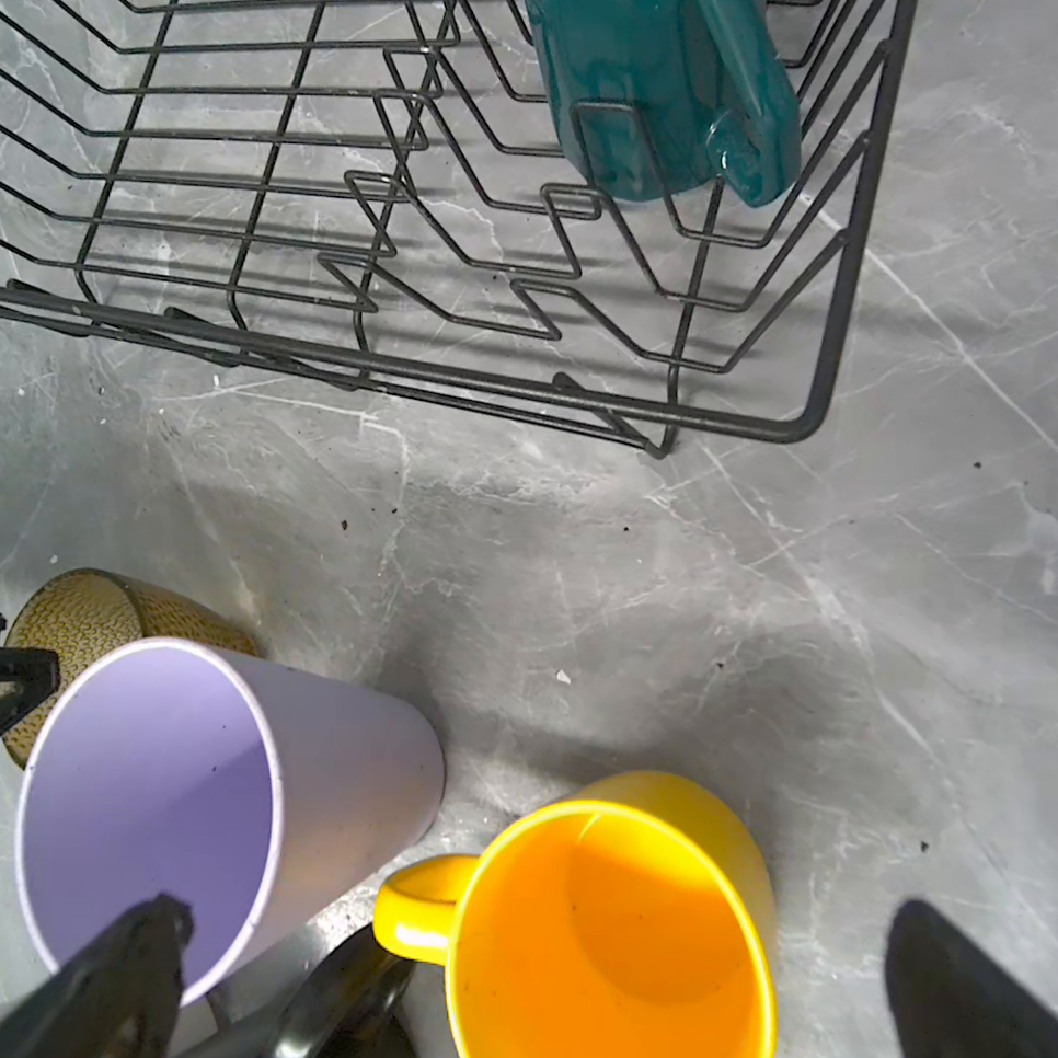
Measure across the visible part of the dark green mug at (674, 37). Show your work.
Physical span ≈ 7.4 cm
Edge pixels: (540, 60), (764, 23)
Span in pixels = √((764 − 540)² + (60 − 23)²) = 227 px
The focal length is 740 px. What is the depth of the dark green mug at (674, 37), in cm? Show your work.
Depth = focal length × physical span / span in pixels = 740 × 7.4 / 227 = 24.1 cm
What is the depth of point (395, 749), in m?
0.262
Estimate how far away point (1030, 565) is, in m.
0.253
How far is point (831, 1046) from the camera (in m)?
0.242
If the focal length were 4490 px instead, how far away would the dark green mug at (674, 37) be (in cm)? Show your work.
Depth = focal length × physical span / span in pixels = 4490 × 7.4 / 227 = 146.4 cm
